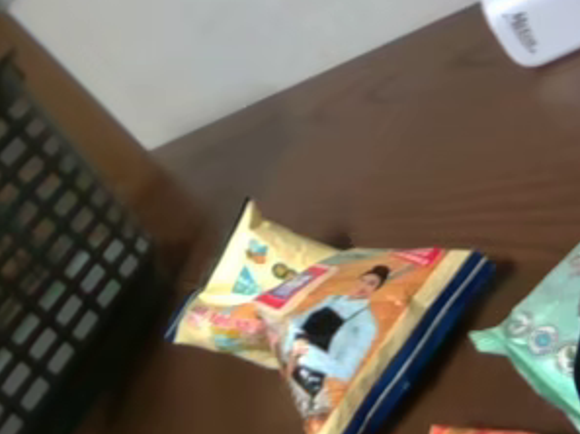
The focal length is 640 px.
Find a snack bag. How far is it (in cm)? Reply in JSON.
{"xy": [360, 315], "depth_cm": 33.4}
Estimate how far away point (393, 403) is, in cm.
31.8
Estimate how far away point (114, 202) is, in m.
0.62
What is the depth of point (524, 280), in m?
0.34
